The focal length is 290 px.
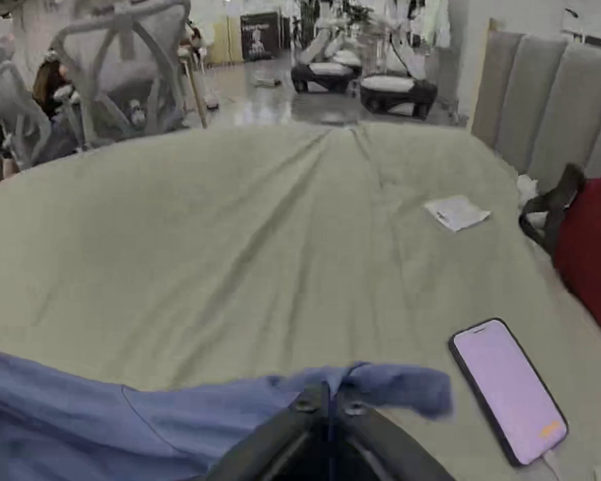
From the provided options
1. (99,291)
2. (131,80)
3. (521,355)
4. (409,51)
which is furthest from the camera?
(409,51)

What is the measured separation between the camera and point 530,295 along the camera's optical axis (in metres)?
0.293

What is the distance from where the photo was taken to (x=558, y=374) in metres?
0.207

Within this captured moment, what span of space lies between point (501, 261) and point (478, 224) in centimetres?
8.5

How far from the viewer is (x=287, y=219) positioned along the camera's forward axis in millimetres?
439

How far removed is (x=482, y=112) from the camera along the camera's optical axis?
2.287ft

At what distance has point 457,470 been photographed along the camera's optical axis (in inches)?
6.59

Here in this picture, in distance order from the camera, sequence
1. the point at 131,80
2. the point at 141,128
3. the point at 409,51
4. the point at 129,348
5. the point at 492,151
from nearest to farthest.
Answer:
the point at 129,348, the point at 492,151, the point at 131,80, the point at 141,128, the point at 409,51

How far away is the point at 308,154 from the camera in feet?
2.035

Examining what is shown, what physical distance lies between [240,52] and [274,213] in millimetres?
6625

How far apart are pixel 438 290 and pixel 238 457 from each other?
314 mm

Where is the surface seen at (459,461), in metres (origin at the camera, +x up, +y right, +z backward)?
(-0.186, 0.129, -0.173)

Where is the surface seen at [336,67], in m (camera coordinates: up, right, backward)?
(2.047, 0.371, -3.071)

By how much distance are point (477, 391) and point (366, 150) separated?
543mm

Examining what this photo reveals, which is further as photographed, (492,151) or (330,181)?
(492,151)

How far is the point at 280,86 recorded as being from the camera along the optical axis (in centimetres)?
364.2

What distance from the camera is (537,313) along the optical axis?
0.891 ft

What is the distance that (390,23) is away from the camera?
1982mm

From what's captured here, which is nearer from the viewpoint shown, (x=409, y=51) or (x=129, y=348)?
(x=129, y=348)

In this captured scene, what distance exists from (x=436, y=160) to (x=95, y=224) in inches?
27.92

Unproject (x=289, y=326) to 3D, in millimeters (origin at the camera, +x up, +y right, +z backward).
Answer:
(-89, -13, -297)

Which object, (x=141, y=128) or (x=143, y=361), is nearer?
(x=143, y=361)

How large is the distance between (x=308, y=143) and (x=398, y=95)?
211.5 cm
